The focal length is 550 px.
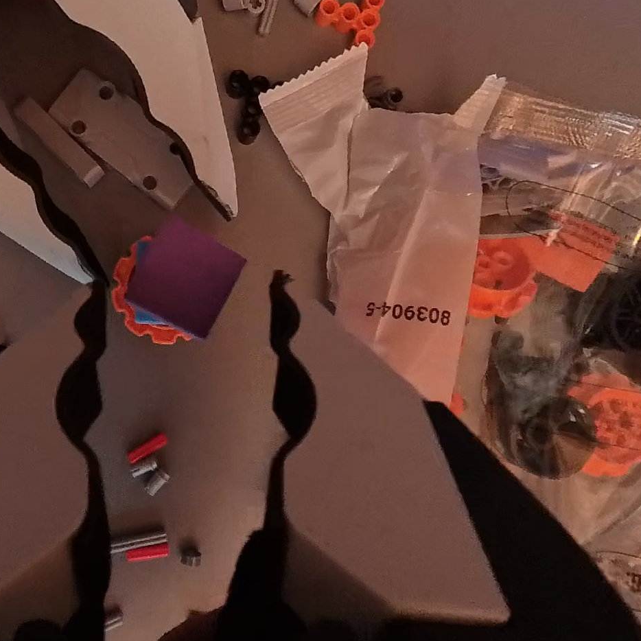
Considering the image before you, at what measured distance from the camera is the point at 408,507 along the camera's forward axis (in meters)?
0.079

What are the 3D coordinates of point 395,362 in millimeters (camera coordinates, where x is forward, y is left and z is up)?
(188, -21, -13)

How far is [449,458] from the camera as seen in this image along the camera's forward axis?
0.292ft

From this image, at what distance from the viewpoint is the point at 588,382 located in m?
0.224

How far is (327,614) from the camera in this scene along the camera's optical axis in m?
0.071

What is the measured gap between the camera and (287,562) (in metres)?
0.073

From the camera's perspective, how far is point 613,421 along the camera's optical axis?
21.8 centimetres

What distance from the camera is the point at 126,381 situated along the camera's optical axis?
196 mm

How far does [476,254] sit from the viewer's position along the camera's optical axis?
0.717 ft

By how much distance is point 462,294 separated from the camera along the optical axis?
195mm
